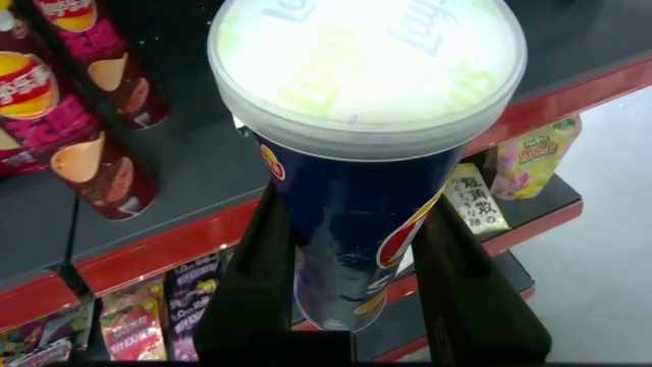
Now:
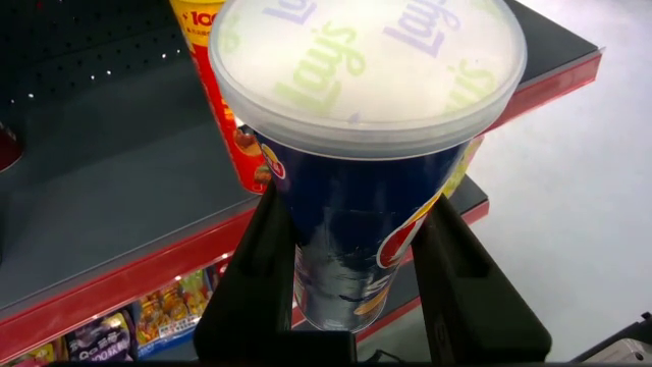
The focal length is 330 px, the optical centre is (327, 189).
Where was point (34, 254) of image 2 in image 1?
[186, 184]
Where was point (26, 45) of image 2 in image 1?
[178, 24]
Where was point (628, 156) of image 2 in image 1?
out of view
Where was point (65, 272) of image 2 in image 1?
[213, 199]
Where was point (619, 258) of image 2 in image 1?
out of view
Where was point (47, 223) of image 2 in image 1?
[194, 162]
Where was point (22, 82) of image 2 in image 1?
[169, 56]
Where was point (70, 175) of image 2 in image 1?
[209, 128]
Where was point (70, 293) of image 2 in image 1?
[218, 215]
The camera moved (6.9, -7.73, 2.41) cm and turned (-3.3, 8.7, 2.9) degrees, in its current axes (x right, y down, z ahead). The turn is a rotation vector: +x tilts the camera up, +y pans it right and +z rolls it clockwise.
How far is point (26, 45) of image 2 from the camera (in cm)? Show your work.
Match in image 1: (178, 24)
Lens distortion: small
With the camera's turn undone = (178, 24) rotated by (3.3, -8.7, -2.9) degrees = (96, -7)
Disparity in x = 96 - 26 = 70 px
Pixels from centre = 96 - 327 = -231 px
Depth = (focal length * move right - pixels from centre * move ahead) / disparity = (330 * 6.9 - (-231) * 2.41) / 70 = (2277 - (-556.71)) / 70 = 2833.71 / 70 = 40.5 cm
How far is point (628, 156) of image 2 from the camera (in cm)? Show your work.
Match in image 1: out of view, so can't triangulate
Depth ≈ 154.8 cm
